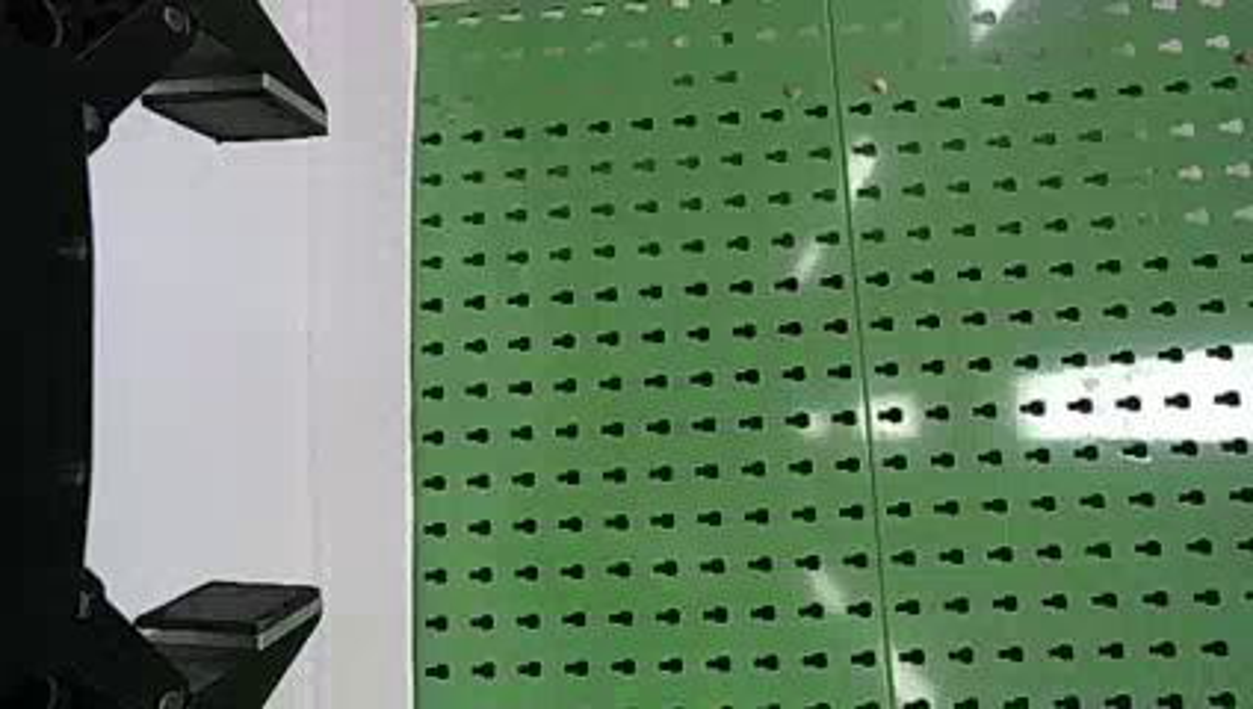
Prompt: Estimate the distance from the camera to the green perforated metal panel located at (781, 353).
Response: Somewhere near 27.5 inches.

